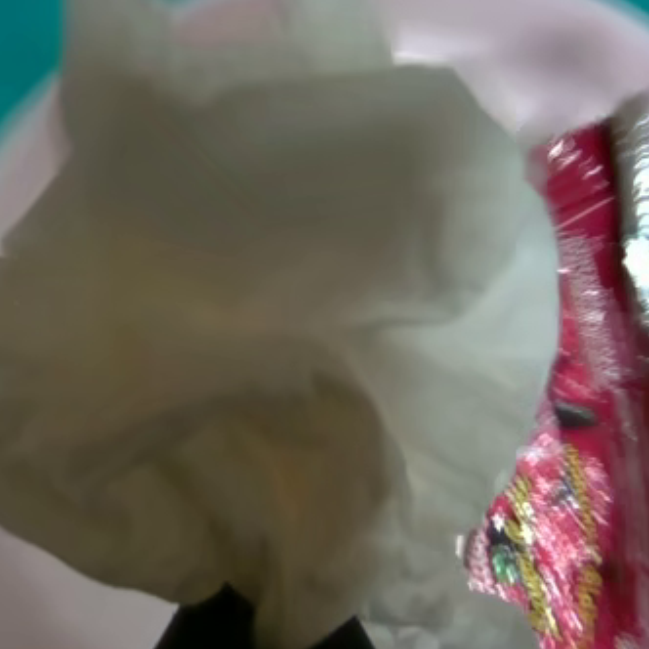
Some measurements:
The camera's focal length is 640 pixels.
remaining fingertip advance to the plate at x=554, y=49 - 2 inches
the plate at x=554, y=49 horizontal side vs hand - Right
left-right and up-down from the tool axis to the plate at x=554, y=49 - Right 2 inches, up 3 inches
